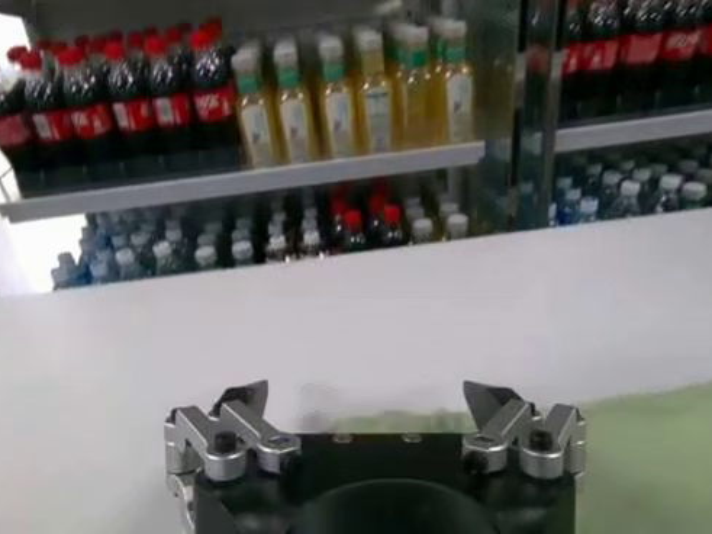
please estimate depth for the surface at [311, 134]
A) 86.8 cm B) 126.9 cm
A
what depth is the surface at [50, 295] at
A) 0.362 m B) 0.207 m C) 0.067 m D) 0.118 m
A
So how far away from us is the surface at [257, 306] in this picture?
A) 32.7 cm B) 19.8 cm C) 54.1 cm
A
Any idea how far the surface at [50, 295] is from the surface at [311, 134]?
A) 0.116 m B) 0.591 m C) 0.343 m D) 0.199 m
B
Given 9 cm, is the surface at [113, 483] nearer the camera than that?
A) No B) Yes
A
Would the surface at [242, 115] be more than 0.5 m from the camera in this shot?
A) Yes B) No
A
